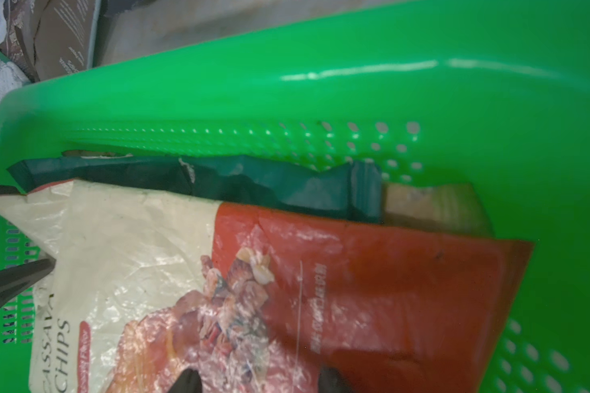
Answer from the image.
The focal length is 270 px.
Depth of the green basket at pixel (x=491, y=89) from the viewer?
1: 3.0 cm 2: 1.6 cm 3: 5.6 cm 4: 10.2 cm
3: 5.6 cm
Please state the horizontal and vertical adjustment that aligns the gripper's axis with the green basket.
1: left 4.7 cm, then up 8.5 cm 2: left 4.7 cm, then down 8.5 cm 3: right 4.7 cm, then up 8.5 cm 4: right 4.7 cm, then down 8.5 cm
3: right 4.7 cm, then up 8.5 cm
